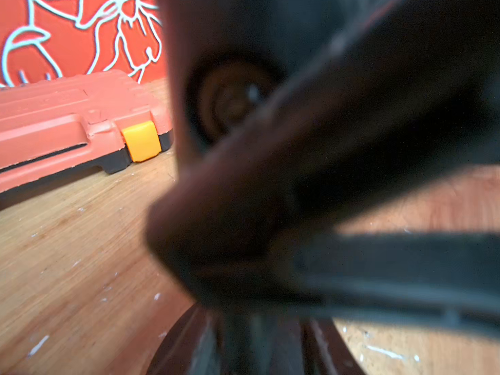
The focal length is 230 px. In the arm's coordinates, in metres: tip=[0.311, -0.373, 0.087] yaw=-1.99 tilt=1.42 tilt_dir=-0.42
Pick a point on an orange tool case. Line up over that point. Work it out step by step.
Orange tool case: at (10, 138)
Where the gripper would land: (259, 360)
Offset right in the picture ≈ -0.238 m
Offset up in the picture ≈ 0.143 m
Picture right, in the arm's axes = (cos(yaw), sin(yaw)) = (cos(-1.99), sin(-1.99)) = (-0.407, -0.913)
Picture up, in the arm's axes = (-sin(yaw), cos(yaw)) = (0.913, -0.407)
Move = offset right × picture right + offset up × picture up = -0.238 × (-0.407, -0.913) + 0.143 × (0.913, -0.407) = (0.227, 0.159) m
New position = tip + move = (0.311, -0.373) + (0.227, 0.159) = (0.538, -0.214) m
Length of the move = √(0.227² + 0.159²) = 0.277 m
Lined up before the move (within 0.02 m)? 0.277 ≥ 0.02, so no
